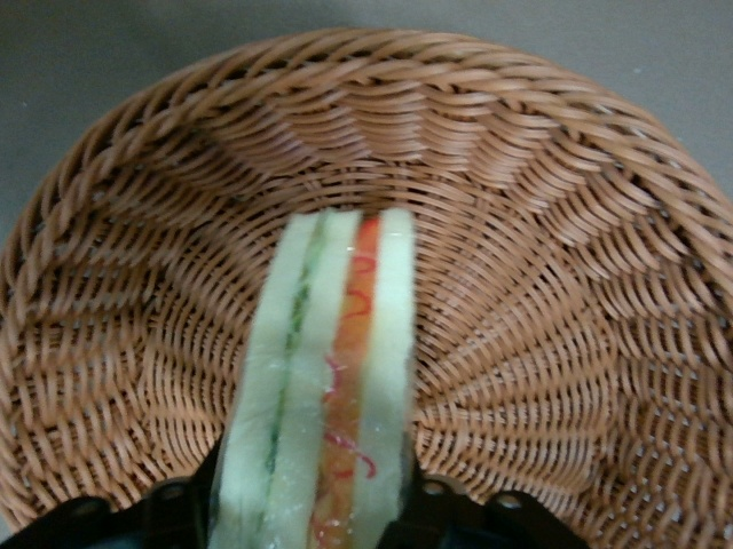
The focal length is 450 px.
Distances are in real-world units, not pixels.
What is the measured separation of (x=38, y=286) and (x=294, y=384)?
0.103 m

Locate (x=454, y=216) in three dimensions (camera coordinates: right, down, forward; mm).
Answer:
(33, -25, 176)

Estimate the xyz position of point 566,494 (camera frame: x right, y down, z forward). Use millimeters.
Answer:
(89, 97, 200)

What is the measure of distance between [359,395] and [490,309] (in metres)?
0.082

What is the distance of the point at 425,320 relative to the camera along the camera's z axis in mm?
184

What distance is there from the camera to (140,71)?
0.610ft

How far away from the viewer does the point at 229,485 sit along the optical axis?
11.1 centimetres

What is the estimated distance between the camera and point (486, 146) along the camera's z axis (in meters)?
0.153

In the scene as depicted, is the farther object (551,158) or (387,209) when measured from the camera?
(387,209)

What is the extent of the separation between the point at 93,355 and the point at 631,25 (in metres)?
0.255

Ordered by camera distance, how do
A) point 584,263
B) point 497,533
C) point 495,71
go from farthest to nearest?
point 584,263, point 495,71, point 497,533

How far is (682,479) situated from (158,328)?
0.222 metres

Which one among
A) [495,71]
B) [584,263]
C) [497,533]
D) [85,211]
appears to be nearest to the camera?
[497,533]

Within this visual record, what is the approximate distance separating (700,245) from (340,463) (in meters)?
0.125

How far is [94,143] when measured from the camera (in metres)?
0.138

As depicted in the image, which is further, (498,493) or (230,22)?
(230,22)

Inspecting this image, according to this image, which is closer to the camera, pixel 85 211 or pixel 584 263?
pixel 85 211

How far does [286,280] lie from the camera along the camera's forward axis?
0.142 m

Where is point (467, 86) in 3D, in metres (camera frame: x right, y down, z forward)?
(0.028, -0.056, 0.127)

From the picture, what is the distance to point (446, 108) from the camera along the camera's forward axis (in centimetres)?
13.8

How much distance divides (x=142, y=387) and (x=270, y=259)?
8.8cm

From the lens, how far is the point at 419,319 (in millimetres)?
184

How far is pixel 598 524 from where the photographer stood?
19.5 cm
